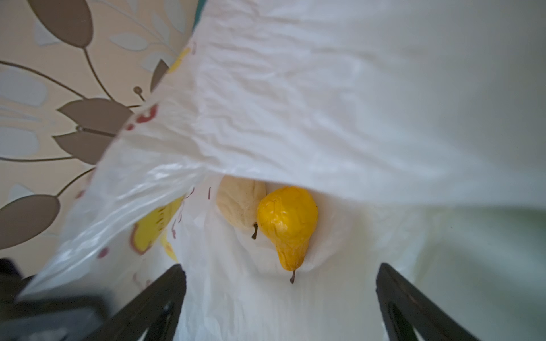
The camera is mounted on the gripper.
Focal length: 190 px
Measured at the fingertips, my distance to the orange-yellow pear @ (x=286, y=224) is 0.09 m.
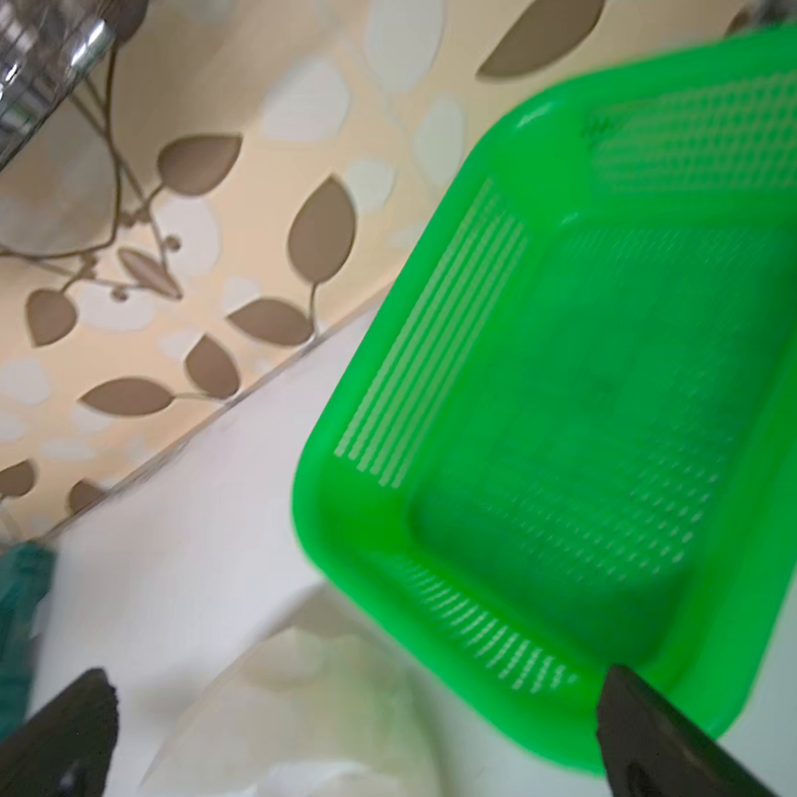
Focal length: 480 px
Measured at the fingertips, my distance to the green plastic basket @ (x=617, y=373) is 0.31 m.
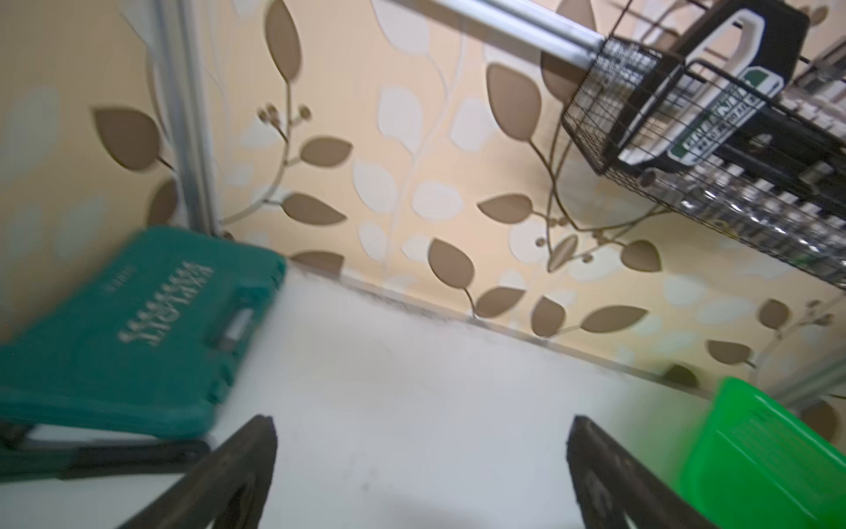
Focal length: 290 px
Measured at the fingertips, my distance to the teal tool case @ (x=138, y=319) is 0.38 m.
